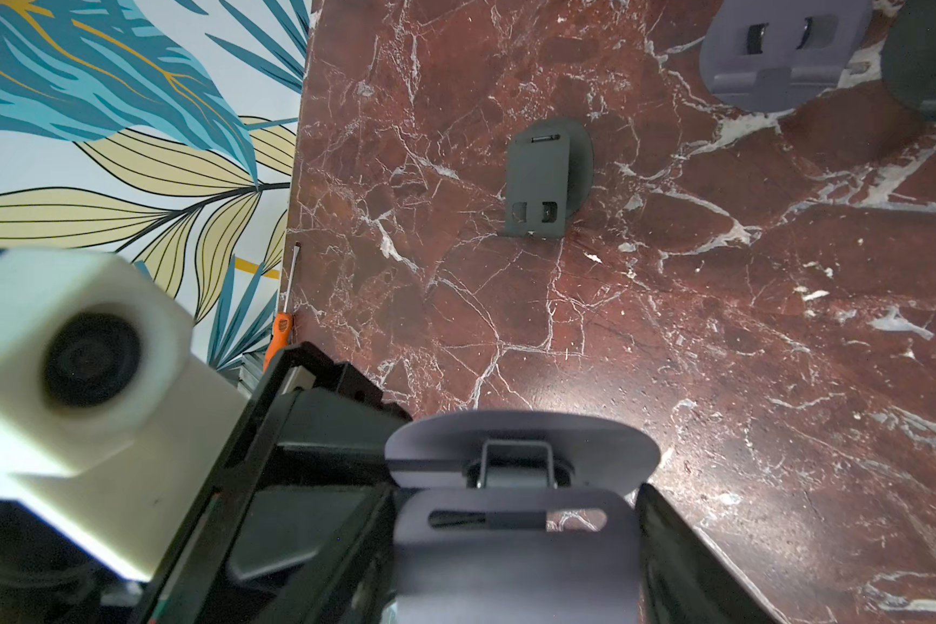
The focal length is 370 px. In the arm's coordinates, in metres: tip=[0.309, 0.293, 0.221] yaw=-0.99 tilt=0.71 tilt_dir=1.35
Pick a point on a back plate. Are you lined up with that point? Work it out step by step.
Back plate: at (517, 542)
Spot straight below the gripper: (511, 503)
Offset right in the image ≈ 0.007 m
Offset up in the image ≈ -0.002 m
Image right, in the arm's axes = (cos(yaw), sin(yaw)) = (cos(-0.99), sin(-0.99)) = (0.549, -0.836)
Image up, in the arm's axes = (-sin(yaw), cos(yaw)) = (0.836, 0.549)
Move = offset right × image right + offset up × image up = 0.007 × (0.549, -0.836) + (-0.002) × (0.836, 0.549) = (0.002, -0.007) m
Goal = tip + move = (0.309, 0.293) + (0.002, -0.007) = (0.311, 0.286) m
Length of the move = √(0.002² + (-0.007)²) = 0.007 m
Lined up (within 0.02 m)? 0.007 < 0.02, so yes
